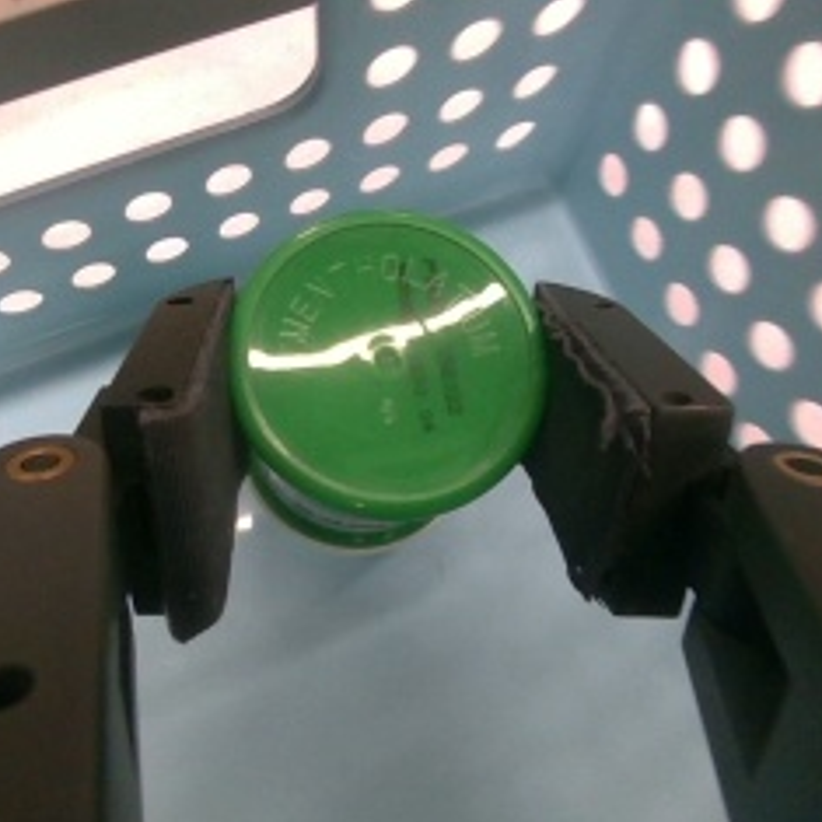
Find the true width of the glossy green lid. Answer in a sentence. A gripper closing on the glossy green lid needs an opening of about 3.8 centimeters.
How far is the light-blue perforated basket from where the picture was taken? Answer in a sentence. In camera coordinates, the light-blue perforated basket has a depth of 12.6 centimeters.
Please tell me the depth of the glossy green lid as seen from the camera. Tell me briefly. The glossy green lid sits 9.0 centimeters from the camera.
how far is the light-blue perforated basket at (729, 208) from the glossy green lid at (386, 379) in real life
Answer in a sentence. The 3D distance between the glossy green lid and the light-blue perforated basket comes to 7.6 centimeters.
